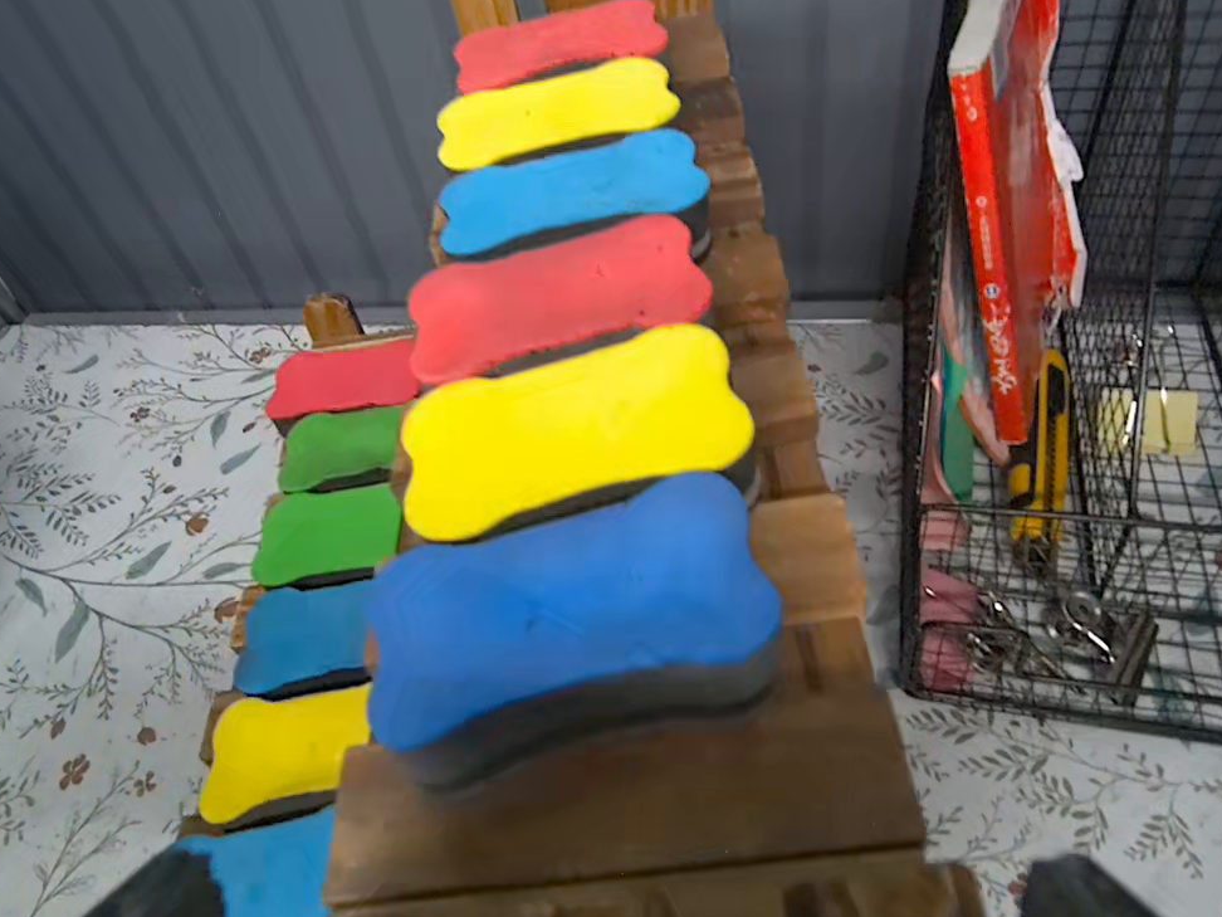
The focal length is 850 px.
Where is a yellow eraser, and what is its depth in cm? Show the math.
Position in the image: (509, 123)
Edges: (443, 137), (666, 86)
Apparent size = √((666 − 443)² + (137 − 86)²) = 229 px
Physical size ≈ 6.9 cm
Depth = focal length × physical size / apparent size = 850 × 6.9 / 229 = 25.6 cm
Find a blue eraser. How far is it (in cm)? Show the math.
Position in the image: (301, 653)
Edges: (299, 588), (308, 694)
Apparent size = √((308 − 299)² + (694 − 588)²) = 106 px
Physical size ≈ 3.7 cm
Depth = focal length × physical size / apparent size = 850 × 3.7 / 106 = 29.7 cm
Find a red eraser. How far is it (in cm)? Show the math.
Position in the image: (619, 29)
Edges: (457, 63), (659, 22)
Apparent size = √((659 − 457)² + (63 − 22)²) = 206 px
Physical size ≈ 6.8 cm
Depth = focal length × physical size / apparent size = 850 × 6.8 / 206 = 28.1 cm
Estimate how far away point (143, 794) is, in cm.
44.8
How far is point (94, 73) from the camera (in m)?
0.571
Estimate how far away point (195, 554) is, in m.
0.550
